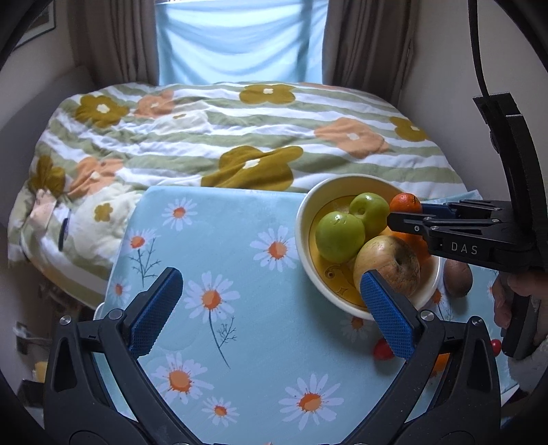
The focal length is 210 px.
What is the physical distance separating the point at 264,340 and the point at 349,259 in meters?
0.12

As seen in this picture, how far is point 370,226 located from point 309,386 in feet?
0.62

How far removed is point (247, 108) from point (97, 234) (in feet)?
2.42

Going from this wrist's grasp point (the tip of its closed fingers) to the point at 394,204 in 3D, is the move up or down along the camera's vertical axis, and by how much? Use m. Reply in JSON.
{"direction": "up", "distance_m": 0.040}

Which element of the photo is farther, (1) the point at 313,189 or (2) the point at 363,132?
(2) the point at 363,132

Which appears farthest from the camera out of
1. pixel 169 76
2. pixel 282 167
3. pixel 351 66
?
pixel 169 76

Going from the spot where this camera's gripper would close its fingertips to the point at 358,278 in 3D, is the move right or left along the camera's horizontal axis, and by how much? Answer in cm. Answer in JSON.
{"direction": "right", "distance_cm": 8.2}

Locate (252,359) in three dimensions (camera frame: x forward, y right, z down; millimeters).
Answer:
(170, -20, 149)

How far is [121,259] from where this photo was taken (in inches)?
8.33

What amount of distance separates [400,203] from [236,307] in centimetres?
20.2

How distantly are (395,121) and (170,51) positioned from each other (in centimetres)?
144.2

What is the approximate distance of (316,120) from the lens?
78.8cm

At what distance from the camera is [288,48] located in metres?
1.09

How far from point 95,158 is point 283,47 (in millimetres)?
1261

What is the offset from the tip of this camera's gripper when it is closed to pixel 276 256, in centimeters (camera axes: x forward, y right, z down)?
(11.3, 0.4, 2.1)

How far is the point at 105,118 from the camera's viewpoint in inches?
27.50

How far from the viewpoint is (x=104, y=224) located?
44.8cm

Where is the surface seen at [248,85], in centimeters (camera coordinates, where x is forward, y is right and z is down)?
(97.1, -12.9, -65.4)

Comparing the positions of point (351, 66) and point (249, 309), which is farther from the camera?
point (351, 66)

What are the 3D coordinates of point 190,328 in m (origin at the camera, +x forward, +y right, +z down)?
(0.185, -0.087, 0.126)

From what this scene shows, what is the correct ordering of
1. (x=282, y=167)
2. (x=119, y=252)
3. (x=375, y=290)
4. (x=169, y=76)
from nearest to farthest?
(x=375, y=290), (x=119, y=252), (x=282, y=167), (x=169, y=76)

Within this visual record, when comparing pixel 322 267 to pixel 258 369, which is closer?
pixel 258 369

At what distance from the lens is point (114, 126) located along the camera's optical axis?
0.72 m

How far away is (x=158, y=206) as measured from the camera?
10.98 inches

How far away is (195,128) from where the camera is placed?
73.5 cm

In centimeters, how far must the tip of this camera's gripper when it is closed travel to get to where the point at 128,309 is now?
8.9

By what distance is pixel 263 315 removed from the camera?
20.0 cm
